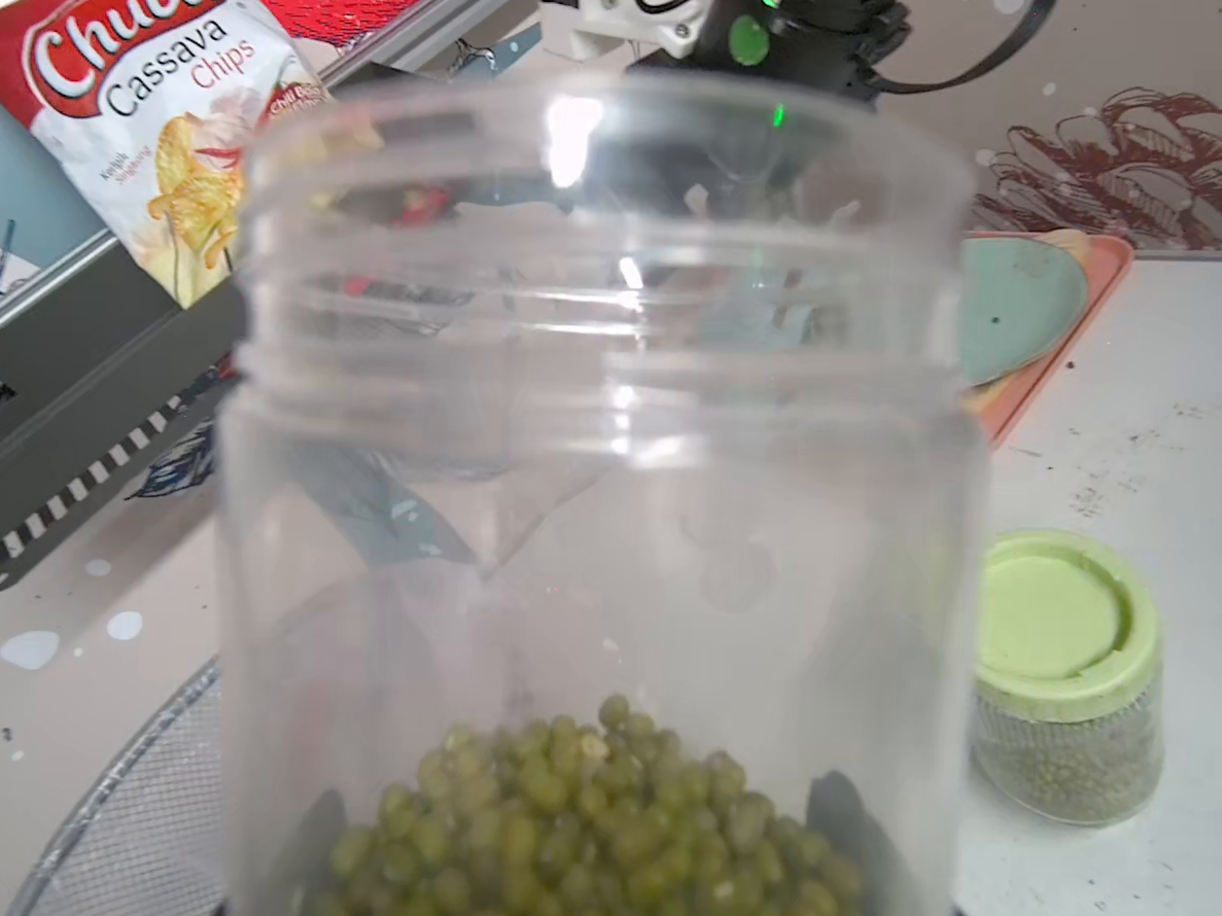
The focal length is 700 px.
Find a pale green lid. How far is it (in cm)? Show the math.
Pixel: (1065, 605)
Endpoints: (1067, 721), (1073, 534)
Apparent size = √((1073 − 1067)² + (721 − 534)²) = 187 px
True size ≈ 7.7 cm
Depth = focal length × true size ÷ apparent size = 700 × 7.7 ÷ 187 = 28.8 cm
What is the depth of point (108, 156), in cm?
44.1
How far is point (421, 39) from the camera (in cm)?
57.0
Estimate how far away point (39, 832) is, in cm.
55.0
